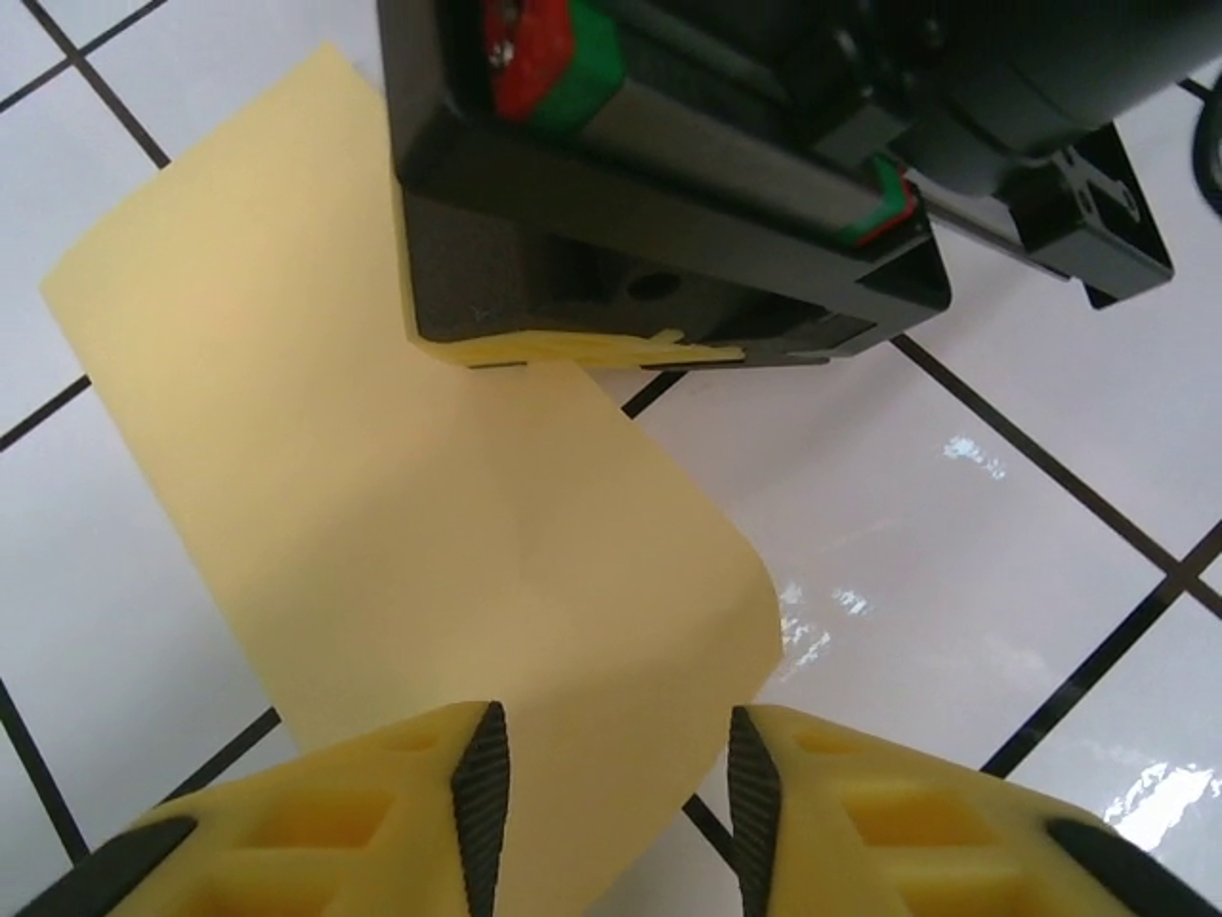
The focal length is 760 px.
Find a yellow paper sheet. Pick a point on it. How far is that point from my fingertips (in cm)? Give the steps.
Where the fingertips would meet: pixel (618, 738), depth ≈ 9.4 cm
Yellow paper sheet: pixel (417, 533), depth ≈ 16.5 cm
Ahead = object depth − fingertip depth = 16.5 − 9.4 = 7.1 cm
Right of the fingertips ≈ -4.3 cm
Down from the fingertips ≈ -1.9 cm
Total distance = √(ahead² + right² + down²) = √(7.1² + (-4.3)² + (-1.9)²) = 8.5 cm
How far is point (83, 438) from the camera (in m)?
0.182
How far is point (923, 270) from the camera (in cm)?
9.7
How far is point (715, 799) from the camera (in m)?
0.141
